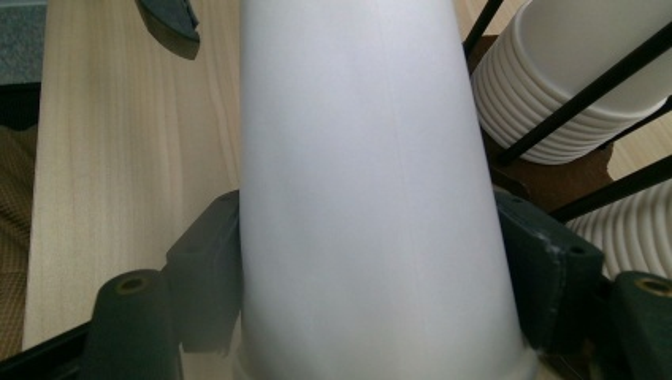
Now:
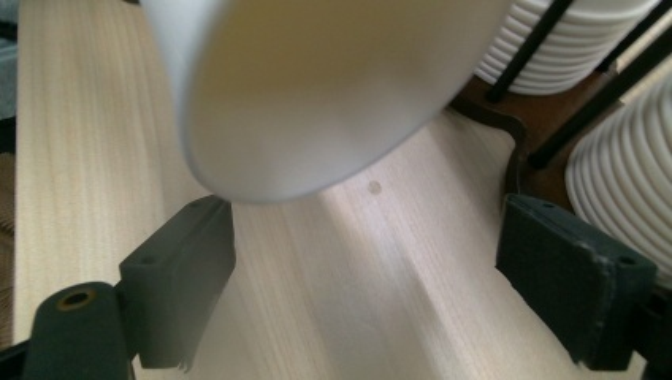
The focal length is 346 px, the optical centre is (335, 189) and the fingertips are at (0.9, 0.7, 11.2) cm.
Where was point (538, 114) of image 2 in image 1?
[540, 182]
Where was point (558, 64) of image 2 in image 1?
[567, 143]
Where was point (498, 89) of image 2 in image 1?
[510, 154]
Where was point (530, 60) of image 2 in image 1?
[546, 137]
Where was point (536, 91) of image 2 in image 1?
[542, 160]
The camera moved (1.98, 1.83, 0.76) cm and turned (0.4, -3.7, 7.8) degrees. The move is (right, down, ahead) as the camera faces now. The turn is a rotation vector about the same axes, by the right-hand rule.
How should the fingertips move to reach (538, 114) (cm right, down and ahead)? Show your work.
In image 1: (540, 182)
Lens distortion: small
Corrected for the turn = (540, 182) rotated by (-0.4, 3.7, -7.8) degrees = (568, 154)
Shift in y = 154 - 114 = 40 px
Pixels from centre = 154 - 189 = -35 px
Depth = (focal length · move down - pixels from centre · move ahead) / shift = (346 · 1.83 - (-35) · 0.76) / 40 = (633.18 - (-26.6)) / 40 = 659.78 / 40 = 16.5 cm
Right of the camera = (x - centre x) · depth / focal length = (538 - 335) · 16.5 / 346 = 9.7 cm
Down from the camera = (y - centre y) · depth / focal length = (114 - 189) · 16.5 / 346 = -3.6 cm
Offset = (right, down, depth) - fingertips = (9.7, -3.6, 16.5) - (0.9, 0.7, 11.2) = (8.8, -4.3, 5.3) cm
If I closed now, would that point be between the fingertips? no
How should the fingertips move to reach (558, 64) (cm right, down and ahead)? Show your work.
In image 1: (567, 143)
Lens distortion: small
Corrected for the turn = (567, 143) rotated by (-0.4, 3.7, -7.8) degrees = (592, 109)
Shift in y = 109 - 64 = 45 px
Pixels from centre = 109 - 189 = -80 px
Depth = (focal length · move down - pixels from centre · move ahead) / shift = (346 · 1.83 - (-80) · 0.76) / 45 = (633.18 - (-60.8)) / 45 = 693.98 / 45 = 15.4 cm
Right of the camera ≈ 10.1 cm
Down from the camera ≈ -5.7 cm
Offset = (right, down, depth) - fingertips = (10.1, -5.7, 15.4) - (0.9, 0.7, 11.2) = (9.2, -6.4, 4.2) cm
If I closed now, would that point be between the fingertips? no
